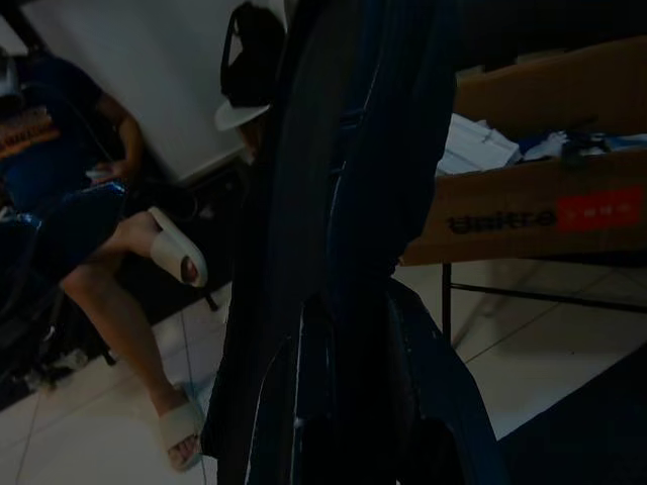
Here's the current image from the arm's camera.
Estimate the depth separation of the spot at column 155, row 375 relative to the spot at column 594, row 170. In cm, please. A rough figure will do. Just the number. -> 55
Length of the straight line joining the spot at column 441, row 378 and the spot at column 155, row 375? In cm, please. A rough figure will do. Just the number. -> 111
depth of the spot at column 160, row 250
In cm, please. A rough figure will do. Just the number. -> 89
Could you estimate how far the spot at column 441, row 378 is from the camera? In cm, please. A rough figure will do. Just the number. -> 7
How far is the spot at column 597, row 285 located from the spot at column 611, row 210? In cm, please. A rough figure will do. Just the number. -> 50
